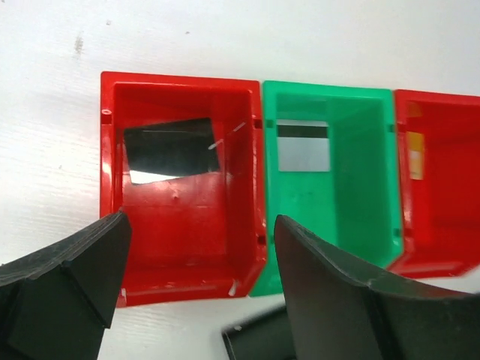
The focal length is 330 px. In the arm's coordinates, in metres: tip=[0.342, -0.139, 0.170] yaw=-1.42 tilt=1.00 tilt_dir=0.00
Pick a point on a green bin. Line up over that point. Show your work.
Green bin: at (328, 123)
Spot straight below the gripper: (170, 216)
Offset right in the picture ≈ 0.162 m
Offset up in the picture ≈ 0.097 m
Picture right, in the arm's axes = (cos(yaw), sin(yaw)) = (cos(-1.42), sin(-1.42)) = (0.150, -0.989)
Picture up, in the arm's axes = (-sin(yaw), cos(yaw)) = (0.989, 0.150)
Move = offset right × picture right + offset up × picture up = 0.162 × (0.150, -0.989) + 0.097 × (0.989, 0.150) = (0.120, -0.146) m
New position = tip + move = (0.342, -0.139) + (0.120, -0.146) = (0.462, -0.285) m
Length of the move = √(0.120² + (-0.146)²) = 0.189 m
Lined up already (within 0.02 m)? 0.189 ≥ 0.02, so no
